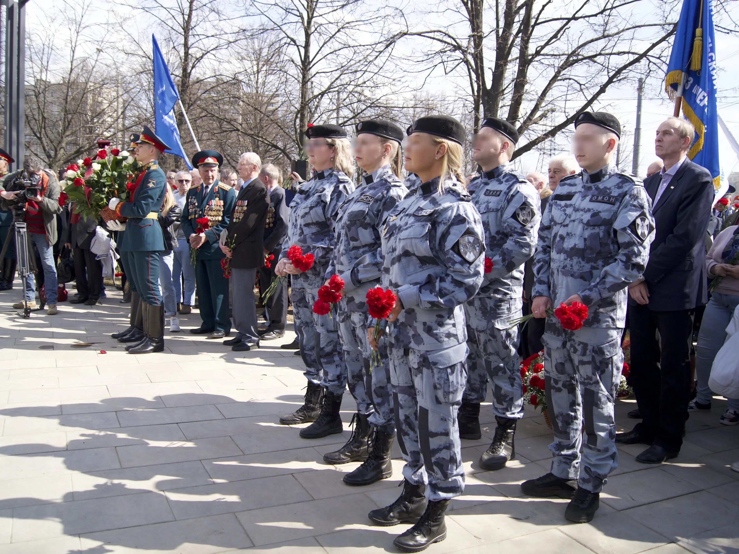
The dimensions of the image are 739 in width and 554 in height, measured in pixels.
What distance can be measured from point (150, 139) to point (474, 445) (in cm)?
465

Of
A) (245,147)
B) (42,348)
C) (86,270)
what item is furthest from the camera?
(245,147)

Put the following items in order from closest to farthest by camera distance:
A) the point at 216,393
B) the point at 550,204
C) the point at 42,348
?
the point at 550,204, the point at 216,393, the point at 42,348

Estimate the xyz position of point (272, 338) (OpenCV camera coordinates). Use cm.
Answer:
(-125, 79, 778)

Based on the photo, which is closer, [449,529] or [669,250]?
[449,529]

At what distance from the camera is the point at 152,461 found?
3890mm

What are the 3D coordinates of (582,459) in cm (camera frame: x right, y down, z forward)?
(119, 103, 337)

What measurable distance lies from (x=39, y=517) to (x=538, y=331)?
442 centimetres

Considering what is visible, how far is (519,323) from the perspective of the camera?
4311 mm

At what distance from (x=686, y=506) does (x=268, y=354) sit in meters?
4.60

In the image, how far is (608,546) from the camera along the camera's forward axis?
303cm

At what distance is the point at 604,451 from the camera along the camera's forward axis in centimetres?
328

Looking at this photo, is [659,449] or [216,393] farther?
[216,393]

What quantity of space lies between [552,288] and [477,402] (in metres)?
1.26

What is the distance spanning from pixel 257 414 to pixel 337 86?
427 inches

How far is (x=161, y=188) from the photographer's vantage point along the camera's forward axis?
658cm

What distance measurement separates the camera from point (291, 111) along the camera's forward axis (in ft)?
50.5

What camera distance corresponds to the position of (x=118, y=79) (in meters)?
19.7

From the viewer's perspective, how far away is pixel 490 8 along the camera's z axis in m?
12.4

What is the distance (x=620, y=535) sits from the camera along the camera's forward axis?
3.14 meters

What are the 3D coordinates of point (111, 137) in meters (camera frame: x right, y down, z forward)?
(-8.50, -4.60, 19.95)

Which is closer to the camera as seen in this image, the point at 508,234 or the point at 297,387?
the point at 508,234

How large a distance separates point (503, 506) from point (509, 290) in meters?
1.39
